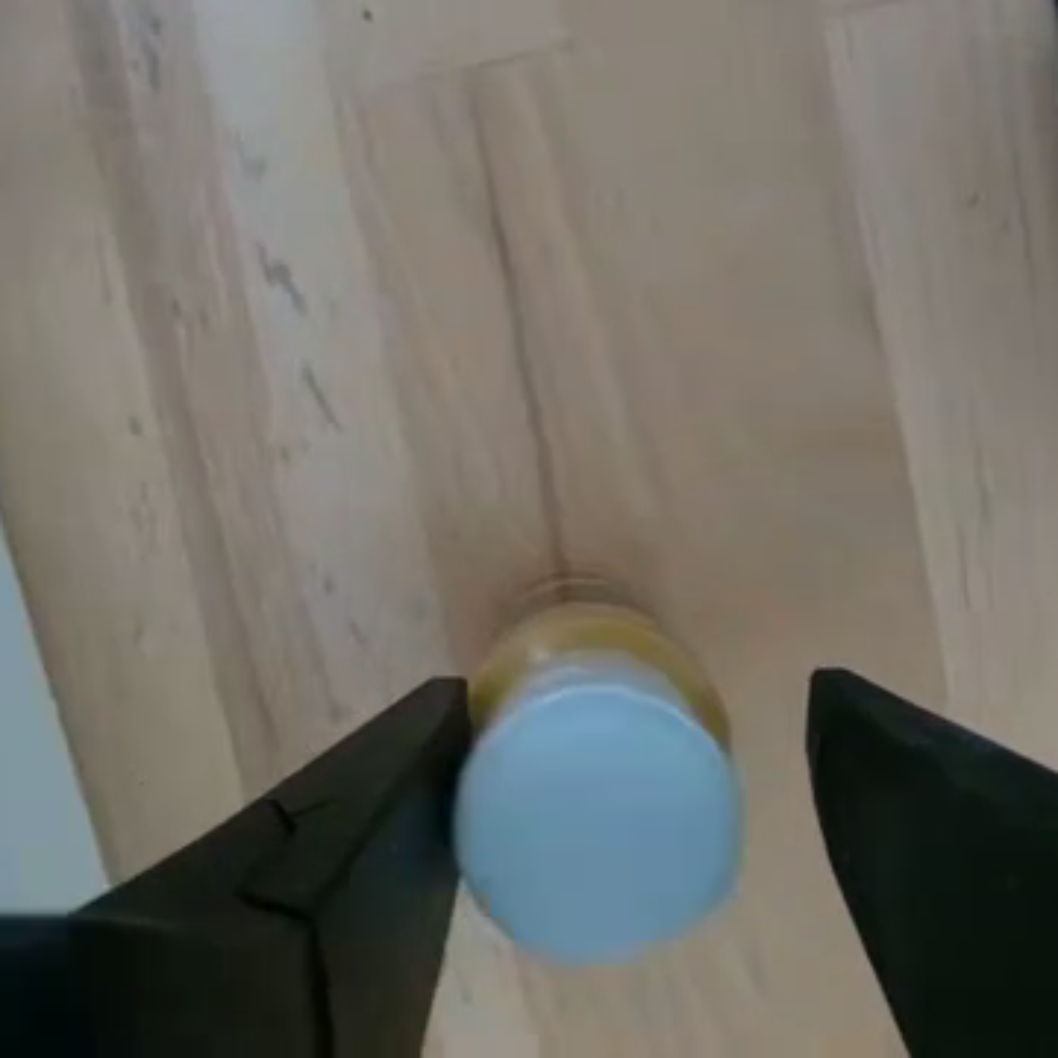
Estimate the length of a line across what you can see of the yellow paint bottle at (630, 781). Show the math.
Physical span ≈ 2.7 cm
Opposite edges: (459, 781), (739, 781)
Apparent span = 739 − 459 = 280 px
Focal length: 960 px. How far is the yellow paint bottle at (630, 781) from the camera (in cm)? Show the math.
Depth = focal length × physical span / apparent span = 960 × 2.7 / 280 = 9.3 cm
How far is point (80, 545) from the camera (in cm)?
18.6
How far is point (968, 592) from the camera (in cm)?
18.6
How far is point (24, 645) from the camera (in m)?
0.182
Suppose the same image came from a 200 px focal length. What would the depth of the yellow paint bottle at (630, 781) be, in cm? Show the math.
Depth = focal length × physical span / apparent span = 200 × 2.7 / 280 = 1.9 cm
